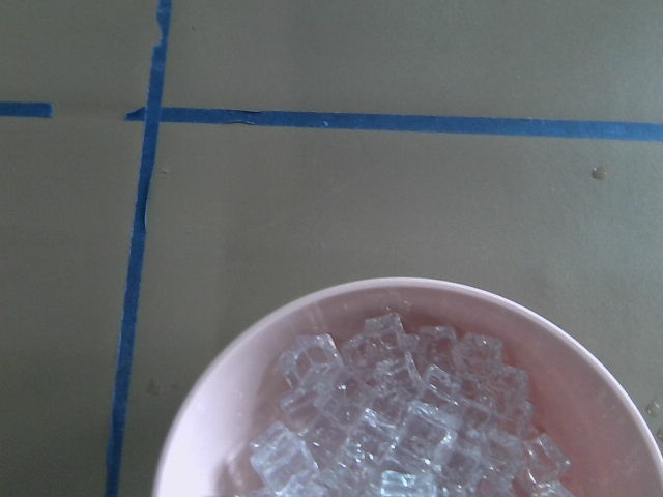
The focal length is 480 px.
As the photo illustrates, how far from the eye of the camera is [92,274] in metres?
0.300

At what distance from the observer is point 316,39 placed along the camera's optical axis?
293mm

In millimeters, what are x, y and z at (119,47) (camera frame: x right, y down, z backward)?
(-137, -128, -307)

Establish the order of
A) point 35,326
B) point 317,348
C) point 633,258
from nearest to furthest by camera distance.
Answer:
point 317,348, point 633,258, point 35,326

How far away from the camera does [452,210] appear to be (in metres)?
0.279

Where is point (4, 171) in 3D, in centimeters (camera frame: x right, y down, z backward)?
(-21.3, -4.9, -31.0)

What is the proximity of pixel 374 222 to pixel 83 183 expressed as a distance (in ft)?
0.610

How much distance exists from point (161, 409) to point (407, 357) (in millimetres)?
157

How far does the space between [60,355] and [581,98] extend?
0.350 metres

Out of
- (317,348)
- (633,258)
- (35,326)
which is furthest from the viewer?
(35,326)

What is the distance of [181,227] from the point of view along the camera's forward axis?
29.5 cm

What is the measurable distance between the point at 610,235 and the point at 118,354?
299mm

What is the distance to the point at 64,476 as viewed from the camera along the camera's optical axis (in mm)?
293

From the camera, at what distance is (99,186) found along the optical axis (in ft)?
0.993

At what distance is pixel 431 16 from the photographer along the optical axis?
0.943ft

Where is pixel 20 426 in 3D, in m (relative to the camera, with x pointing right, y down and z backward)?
(-0.196, 0.112, -0.298)

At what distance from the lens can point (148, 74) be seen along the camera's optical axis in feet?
0.996

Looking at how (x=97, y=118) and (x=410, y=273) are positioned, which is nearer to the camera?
(x=410, y=273)

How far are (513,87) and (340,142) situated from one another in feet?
0.347

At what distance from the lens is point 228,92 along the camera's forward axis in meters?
0.297

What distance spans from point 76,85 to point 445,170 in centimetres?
24.1

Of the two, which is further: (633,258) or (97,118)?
(97,118)

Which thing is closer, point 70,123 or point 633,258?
point 633,258
